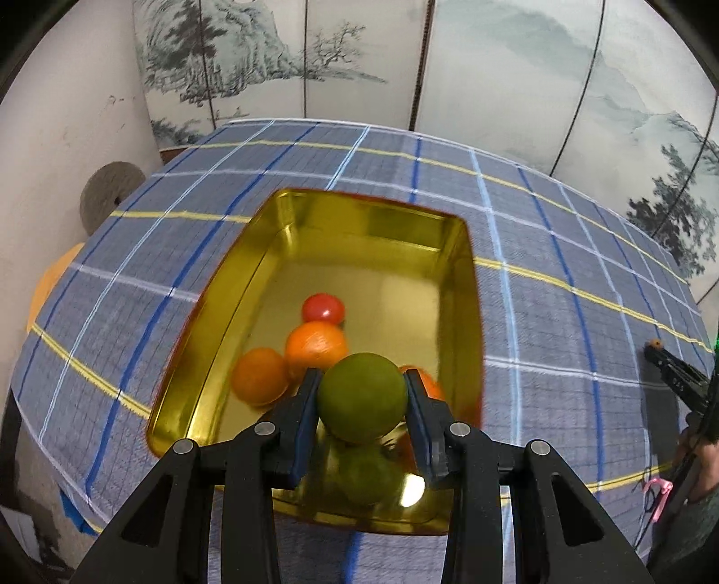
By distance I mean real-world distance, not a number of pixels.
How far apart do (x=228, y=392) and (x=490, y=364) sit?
0.651ft

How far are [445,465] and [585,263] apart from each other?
381 millimetres

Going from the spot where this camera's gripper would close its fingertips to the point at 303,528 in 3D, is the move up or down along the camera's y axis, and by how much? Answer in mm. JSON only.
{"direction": "down", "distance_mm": 104}

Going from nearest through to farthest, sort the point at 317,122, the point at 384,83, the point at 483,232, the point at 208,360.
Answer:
the point at 208,360 → the point at 483,232 → the point at 317,122 → the point at 384,83

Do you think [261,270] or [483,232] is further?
[483,232]

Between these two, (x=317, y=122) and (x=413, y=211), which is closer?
(x=413, y=211)

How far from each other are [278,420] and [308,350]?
0.249 ft

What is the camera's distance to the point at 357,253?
255 mm

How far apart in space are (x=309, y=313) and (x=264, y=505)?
143 millimetres

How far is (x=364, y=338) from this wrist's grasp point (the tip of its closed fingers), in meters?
0.076

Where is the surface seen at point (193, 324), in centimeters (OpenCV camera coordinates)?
(-10.4, 1.3, 15.0)

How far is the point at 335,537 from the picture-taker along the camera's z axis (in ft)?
0.403

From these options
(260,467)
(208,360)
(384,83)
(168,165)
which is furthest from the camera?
(384,83)

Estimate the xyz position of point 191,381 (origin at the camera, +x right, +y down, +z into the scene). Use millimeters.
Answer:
(-111, 52, 152)

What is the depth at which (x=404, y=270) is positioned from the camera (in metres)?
0.248

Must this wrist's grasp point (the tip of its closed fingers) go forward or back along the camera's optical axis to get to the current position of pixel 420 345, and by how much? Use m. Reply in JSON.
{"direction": "forward", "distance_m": 0.075}

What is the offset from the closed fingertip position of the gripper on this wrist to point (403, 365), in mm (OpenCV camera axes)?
(32, 11, 65)

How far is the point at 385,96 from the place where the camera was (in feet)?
2.311

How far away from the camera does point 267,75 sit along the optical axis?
796 mm

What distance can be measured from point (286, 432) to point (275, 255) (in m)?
0.197

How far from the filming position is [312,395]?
9.9cm

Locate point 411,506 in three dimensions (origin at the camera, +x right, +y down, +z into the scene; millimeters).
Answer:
(32, 128, 136)

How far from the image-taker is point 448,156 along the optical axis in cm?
41.6

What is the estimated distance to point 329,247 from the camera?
0.842 feet

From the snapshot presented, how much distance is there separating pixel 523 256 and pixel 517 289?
5.8 cm

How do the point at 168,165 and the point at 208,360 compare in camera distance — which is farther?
the point at 168,165

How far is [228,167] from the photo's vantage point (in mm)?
353
